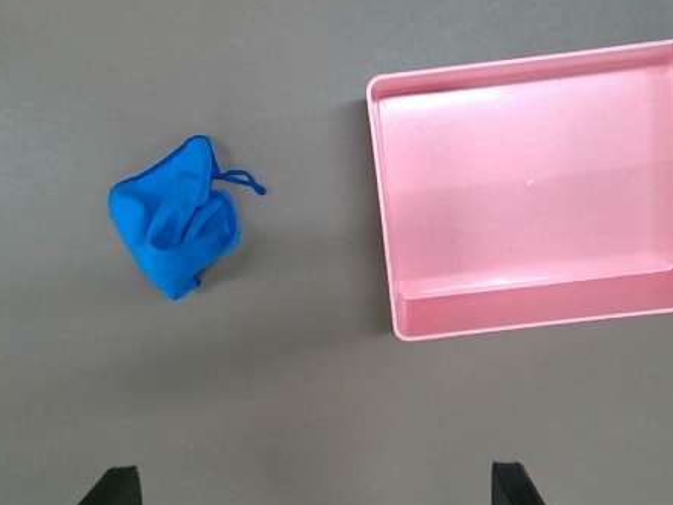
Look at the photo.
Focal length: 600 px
[request] Say the depth of the spot at pixel 632,71. Measure in mm. A rough figure will do.
[reply] 587 millimetres
[request] how far is the spot at pixel 276,188 from the spot at pixel 100,212 in real life
Measure in mm. A rough figure will do.
[reply] 195 millimetres
[request] Please tell me the depth of the spot at pixel 276,188 as seen from the camera. Measure in mm. A rough figure will do.
[reply] 634 millimetres
[request] Give the depth of the spot at pixel 295,323 relative to the camera. Measure in mm. A rough figure will do.
[reply] 660 millimetres
